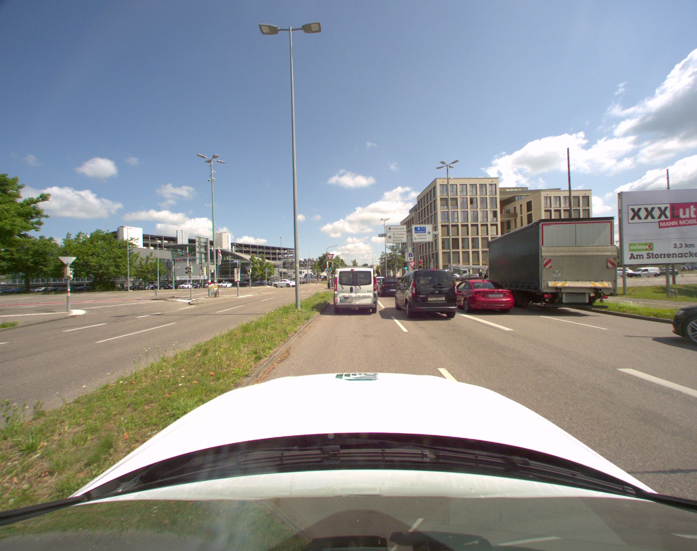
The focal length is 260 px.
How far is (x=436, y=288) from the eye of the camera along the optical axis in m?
9.22

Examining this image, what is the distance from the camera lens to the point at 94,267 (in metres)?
51.6

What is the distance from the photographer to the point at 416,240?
26.6m

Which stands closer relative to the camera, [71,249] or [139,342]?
[139,342]

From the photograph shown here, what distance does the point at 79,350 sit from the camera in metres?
6.23

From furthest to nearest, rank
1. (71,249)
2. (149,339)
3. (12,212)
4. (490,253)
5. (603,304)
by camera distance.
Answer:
(71,249) → (12,212) → (490,253) → (603,304) → (149,339)

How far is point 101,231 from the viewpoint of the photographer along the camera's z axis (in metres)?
53.0

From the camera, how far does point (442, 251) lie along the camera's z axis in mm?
68064

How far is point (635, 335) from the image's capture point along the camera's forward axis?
657 cm

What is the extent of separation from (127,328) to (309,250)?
2222 inches

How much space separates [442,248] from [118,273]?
72419 mm

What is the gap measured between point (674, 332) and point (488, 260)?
34.6 feet

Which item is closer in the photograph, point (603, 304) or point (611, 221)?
point (611, 221)

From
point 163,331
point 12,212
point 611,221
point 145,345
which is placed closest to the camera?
point 145,345

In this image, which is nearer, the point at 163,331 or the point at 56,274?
the point at 163,331

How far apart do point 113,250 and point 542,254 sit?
70.5 metres

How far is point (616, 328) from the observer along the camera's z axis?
292 inches

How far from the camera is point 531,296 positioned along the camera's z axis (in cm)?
1262

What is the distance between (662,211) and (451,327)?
682 inches

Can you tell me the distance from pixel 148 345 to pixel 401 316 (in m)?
7.93

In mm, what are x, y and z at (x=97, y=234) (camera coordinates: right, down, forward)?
(-50734, -7658, 51750)

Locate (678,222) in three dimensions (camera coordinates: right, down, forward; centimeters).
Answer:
(1874, -295, 1505)

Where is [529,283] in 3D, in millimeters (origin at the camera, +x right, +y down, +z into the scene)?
(7548, 404, 11202)
